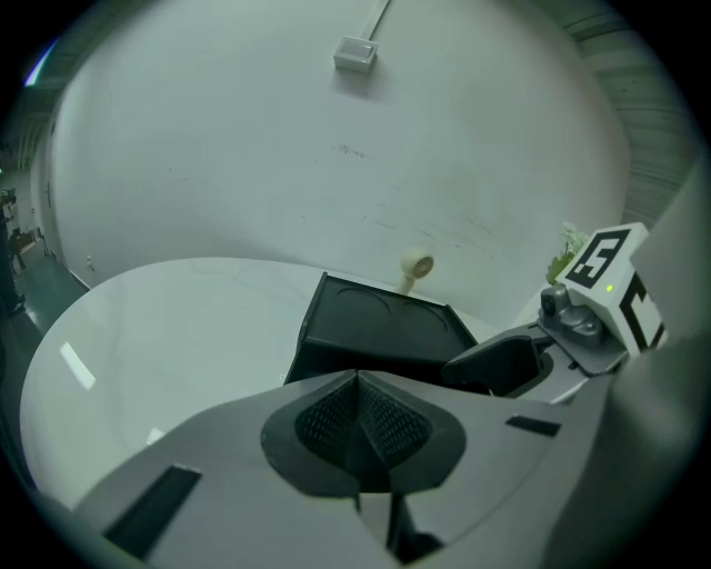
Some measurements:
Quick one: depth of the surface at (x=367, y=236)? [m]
~0.446 meters.
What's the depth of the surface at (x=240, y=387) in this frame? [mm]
~157 millimeters.
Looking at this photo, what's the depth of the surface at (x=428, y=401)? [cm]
~6.5 centimeters.
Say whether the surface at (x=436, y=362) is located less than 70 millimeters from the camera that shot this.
No.
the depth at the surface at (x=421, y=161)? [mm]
~354 millimeters.
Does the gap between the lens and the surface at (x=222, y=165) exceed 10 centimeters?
Yes.
